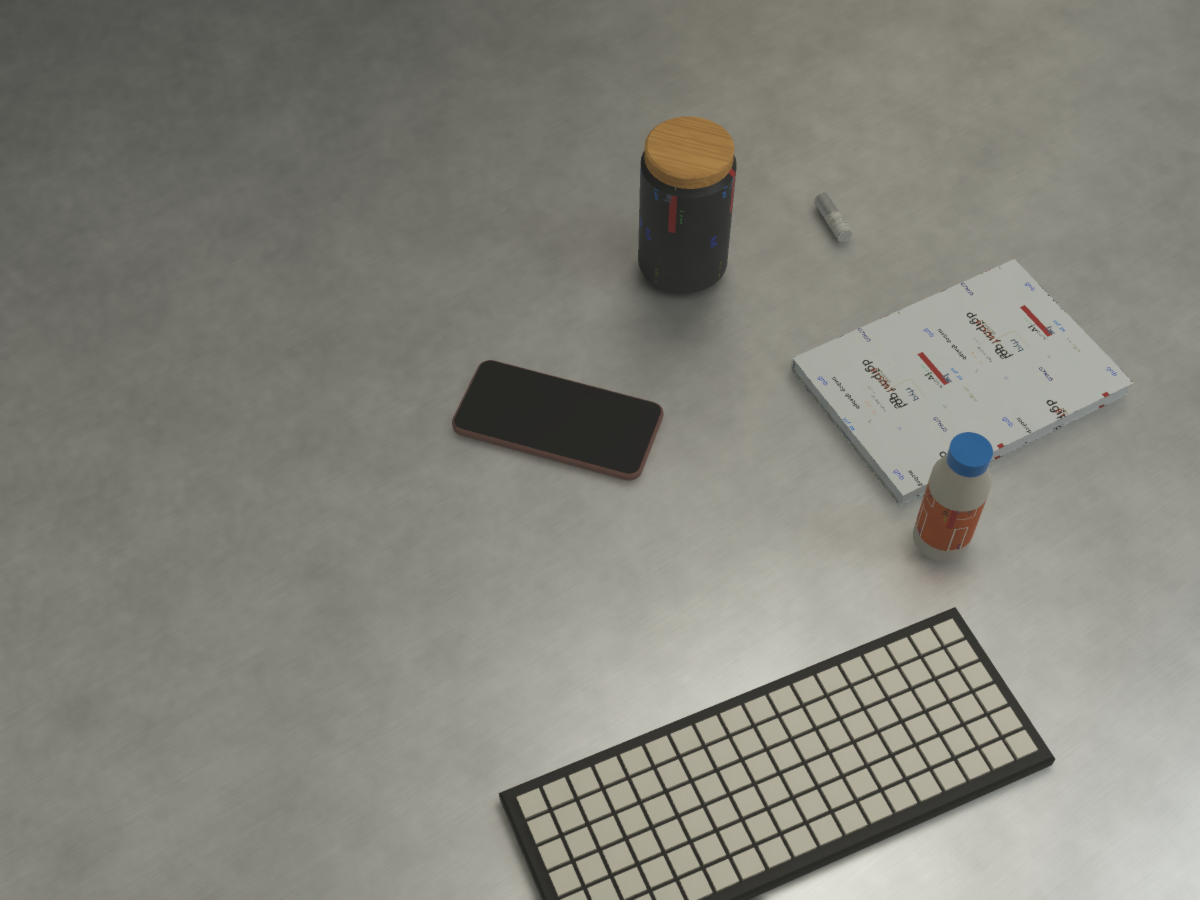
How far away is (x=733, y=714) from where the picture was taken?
102.7 cm

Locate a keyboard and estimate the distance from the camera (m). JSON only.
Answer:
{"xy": [781, 775], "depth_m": 1.004}

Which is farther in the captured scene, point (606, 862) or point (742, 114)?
point (742, 114)

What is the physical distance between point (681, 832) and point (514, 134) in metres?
0.701

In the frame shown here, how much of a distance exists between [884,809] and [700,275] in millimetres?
482

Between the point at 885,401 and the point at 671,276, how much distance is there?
0.211 meters

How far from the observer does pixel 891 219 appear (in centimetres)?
132.6

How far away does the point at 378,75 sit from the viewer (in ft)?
4.729

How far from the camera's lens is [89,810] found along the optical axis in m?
1.006

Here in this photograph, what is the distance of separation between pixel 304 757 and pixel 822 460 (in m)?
0.457

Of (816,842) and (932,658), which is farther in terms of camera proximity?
(932,658)

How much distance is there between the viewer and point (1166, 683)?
1.058 m

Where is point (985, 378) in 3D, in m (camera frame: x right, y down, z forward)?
(0.313, -0.058, 1.200)

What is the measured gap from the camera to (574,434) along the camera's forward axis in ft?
3.865

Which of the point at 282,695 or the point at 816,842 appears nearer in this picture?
the point at 816,842

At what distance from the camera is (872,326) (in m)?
1.233

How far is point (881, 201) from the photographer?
1339 mm

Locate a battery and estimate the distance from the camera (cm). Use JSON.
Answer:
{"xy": [833, 217], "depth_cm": 130.9}

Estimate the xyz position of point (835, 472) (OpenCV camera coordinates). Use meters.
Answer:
(0.186, 0.018, 1.166)
